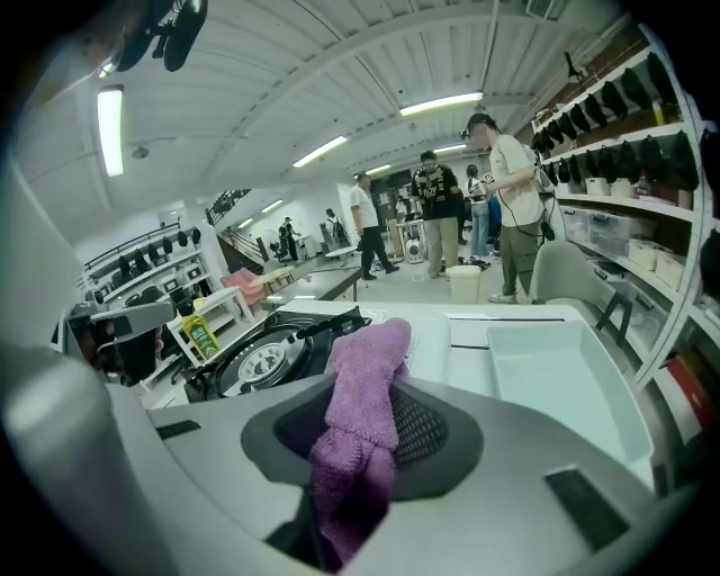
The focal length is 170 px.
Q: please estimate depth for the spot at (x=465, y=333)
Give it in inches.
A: 10.4 in.
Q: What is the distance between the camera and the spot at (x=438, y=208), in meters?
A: 1.878 m.
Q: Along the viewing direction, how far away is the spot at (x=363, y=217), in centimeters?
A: 255.5 cm.
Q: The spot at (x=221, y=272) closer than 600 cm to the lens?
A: Yes.
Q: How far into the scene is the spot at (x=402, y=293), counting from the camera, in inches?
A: 88.0 in.
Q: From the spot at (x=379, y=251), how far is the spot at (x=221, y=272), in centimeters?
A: 306.2 cm.
